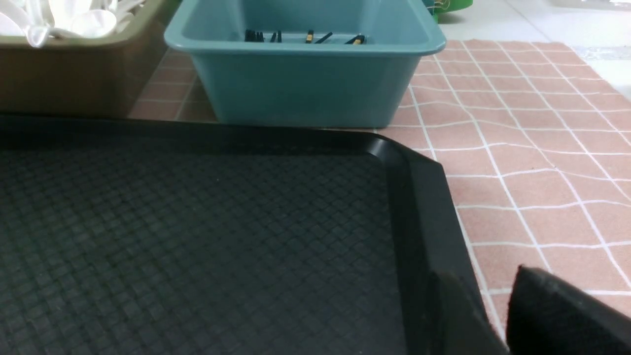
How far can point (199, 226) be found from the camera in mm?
324

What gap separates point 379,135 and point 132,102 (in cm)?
24.6

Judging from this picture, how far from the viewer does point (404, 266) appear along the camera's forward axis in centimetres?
29.4

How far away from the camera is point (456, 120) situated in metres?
0.46

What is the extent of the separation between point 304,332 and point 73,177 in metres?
0.23

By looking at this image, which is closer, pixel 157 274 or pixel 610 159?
pixel 157 274

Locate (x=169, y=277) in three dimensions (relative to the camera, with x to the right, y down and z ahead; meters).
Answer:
(-0.100, 0.059, 0.287)

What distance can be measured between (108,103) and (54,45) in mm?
80

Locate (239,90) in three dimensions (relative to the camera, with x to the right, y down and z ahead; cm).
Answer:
(-7.5, -8.4, 39.4)

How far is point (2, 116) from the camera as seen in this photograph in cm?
40.0

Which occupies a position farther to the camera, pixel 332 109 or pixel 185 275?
pixel 332 109

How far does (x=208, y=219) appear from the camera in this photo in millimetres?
331

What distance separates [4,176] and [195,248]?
0.18 m

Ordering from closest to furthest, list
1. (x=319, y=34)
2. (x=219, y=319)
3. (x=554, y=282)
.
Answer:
1. (x=554, y=282)
2. (x=219, y=319)
3. (x=319, y=34)

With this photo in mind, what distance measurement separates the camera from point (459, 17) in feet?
2.24

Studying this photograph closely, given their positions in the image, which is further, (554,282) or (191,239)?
(191,239)

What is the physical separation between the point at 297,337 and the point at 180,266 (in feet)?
0.30

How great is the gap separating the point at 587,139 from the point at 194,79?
1.361ft

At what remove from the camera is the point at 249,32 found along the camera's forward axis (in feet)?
2.01

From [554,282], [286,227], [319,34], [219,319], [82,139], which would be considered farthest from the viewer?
[319,34]

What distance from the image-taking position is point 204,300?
27.6 centimetres

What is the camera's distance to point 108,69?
0.38m

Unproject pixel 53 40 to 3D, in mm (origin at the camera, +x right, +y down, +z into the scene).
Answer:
(-205, -109, 339)
